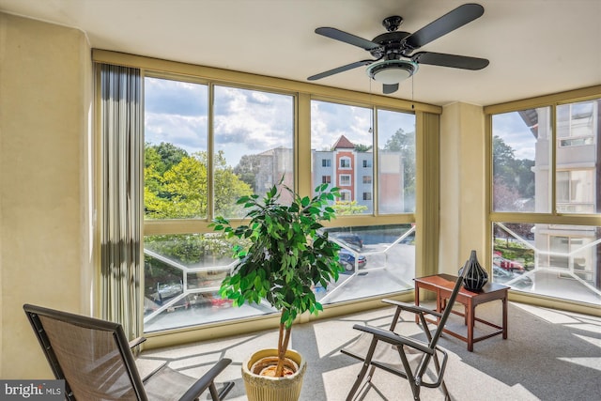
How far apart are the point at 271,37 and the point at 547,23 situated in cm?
206

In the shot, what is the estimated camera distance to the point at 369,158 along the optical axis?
407 centimetres

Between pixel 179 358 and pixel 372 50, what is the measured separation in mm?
2962

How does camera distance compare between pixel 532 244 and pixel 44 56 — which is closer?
pixel 44 56

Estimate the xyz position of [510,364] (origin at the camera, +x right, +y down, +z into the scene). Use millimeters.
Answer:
(1801, 1410, 2668)

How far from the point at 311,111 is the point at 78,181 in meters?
2.43

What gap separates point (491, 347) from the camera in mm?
2998

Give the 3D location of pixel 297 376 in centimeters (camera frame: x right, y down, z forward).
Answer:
(-2, 108, 191)

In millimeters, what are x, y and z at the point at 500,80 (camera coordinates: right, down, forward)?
(2214, -1334, 3449)

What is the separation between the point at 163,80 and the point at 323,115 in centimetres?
179

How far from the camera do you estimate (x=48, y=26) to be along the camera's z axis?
227cm

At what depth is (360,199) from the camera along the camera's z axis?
13.1 feet

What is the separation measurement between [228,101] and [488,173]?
3.77m

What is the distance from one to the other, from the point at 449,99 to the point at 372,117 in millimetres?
1069

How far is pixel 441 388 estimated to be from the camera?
87.1 inches

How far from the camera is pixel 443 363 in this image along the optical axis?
1972 millimetres

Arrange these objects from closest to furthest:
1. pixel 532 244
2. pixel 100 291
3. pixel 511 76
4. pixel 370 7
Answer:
pixel 370 7, pixel 100 291, pixel 511 76, pixel 532 244

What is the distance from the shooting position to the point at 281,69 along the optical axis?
10.3 feet

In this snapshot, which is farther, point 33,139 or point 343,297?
point 343,297

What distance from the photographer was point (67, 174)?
7.64 ft

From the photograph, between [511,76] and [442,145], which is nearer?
[511,76]

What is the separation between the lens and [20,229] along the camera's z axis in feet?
7.21

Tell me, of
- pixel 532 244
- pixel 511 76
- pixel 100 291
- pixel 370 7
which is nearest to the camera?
pixel 370 7
